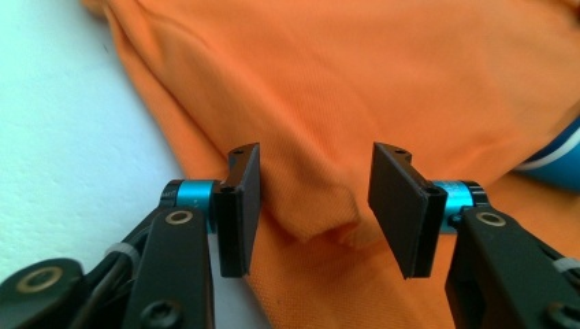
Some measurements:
Input: Could you estimate how far the point at [14, 99] is from the camera in centimetres? Number only.
Output: 12.3
Input: distance from camera to the point at [441, 226] in centimetres? Number only.
Output: 7.4
Input: How far into the scene is the point at [394, 159], counting from the camera in centimetres? Number only.
Output: 8.9
Input: Say how far the point at [148, 23] is from the point at [14, 99]. Use centimetres. Number only.
Output: 6.4
